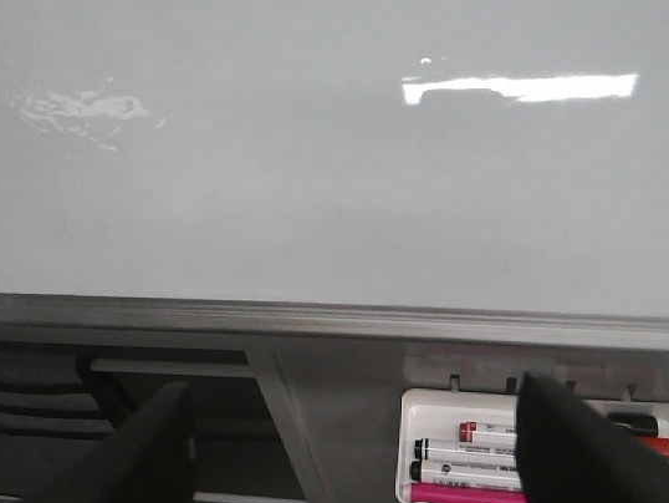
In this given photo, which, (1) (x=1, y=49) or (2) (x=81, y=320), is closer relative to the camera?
(1) (x=1, y=49)

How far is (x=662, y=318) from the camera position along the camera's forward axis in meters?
0.309

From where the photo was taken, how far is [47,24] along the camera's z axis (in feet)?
1.097

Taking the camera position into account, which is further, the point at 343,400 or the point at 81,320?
the point at 343,400

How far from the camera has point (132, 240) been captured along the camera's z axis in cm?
35.8

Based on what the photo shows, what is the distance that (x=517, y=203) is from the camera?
308mm

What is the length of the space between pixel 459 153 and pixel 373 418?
0.869ft

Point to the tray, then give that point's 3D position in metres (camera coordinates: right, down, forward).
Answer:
(454,410), at (0.089, 0.118, 0.449)

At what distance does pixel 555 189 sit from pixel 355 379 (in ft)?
0.712

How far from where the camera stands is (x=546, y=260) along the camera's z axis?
313 millimetres

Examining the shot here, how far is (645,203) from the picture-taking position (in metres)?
0.296

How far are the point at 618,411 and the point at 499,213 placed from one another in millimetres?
215

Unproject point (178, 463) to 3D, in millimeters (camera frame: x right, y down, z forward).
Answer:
(-25, 34, 99)

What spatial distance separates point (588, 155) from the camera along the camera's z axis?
0.295m

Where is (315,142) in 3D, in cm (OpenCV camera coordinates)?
(-1.0, -5.7, 32.1)

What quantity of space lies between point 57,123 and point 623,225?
307mm

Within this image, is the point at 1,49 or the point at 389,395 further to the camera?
the point at 389,395

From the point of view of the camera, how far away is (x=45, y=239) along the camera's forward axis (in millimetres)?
370
